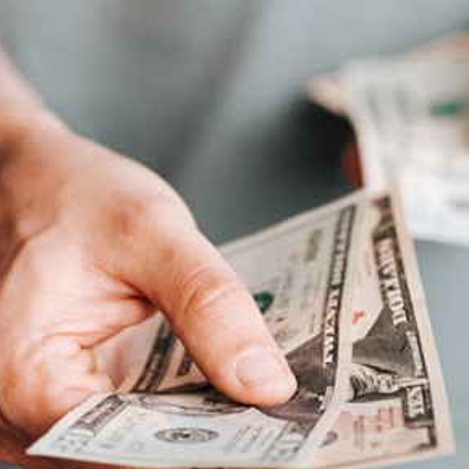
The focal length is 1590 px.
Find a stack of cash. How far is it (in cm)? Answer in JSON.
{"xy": [325, 350], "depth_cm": 49.9}
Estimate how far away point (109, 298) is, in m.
0.507
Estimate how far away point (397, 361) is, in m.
0.489
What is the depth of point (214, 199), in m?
0.669
